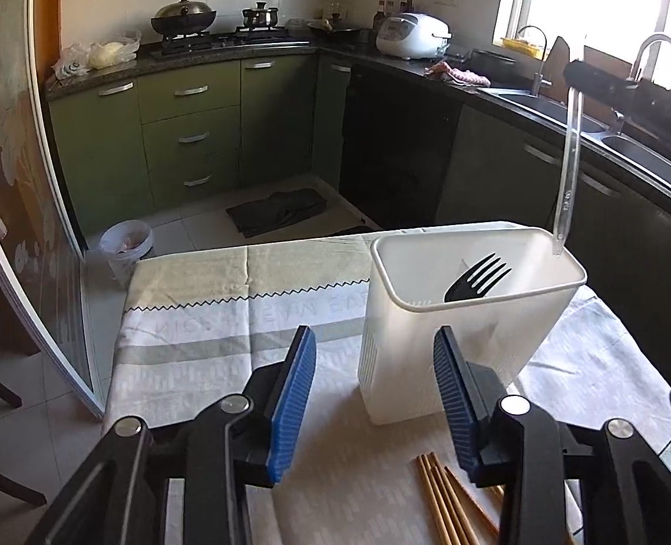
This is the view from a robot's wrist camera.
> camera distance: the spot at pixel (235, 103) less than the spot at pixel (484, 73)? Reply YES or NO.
NO
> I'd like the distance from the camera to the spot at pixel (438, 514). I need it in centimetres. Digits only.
22.5
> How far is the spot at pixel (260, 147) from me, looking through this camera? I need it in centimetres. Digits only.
170.5
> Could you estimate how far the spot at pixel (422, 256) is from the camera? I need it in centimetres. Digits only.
23.5
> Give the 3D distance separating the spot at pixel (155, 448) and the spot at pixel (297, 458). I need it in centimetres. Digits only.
22.1
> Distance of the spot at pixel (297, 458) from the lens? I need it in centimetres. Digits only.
26.4
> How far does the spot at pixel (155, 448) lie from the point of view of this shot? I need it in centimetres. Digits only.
7.2
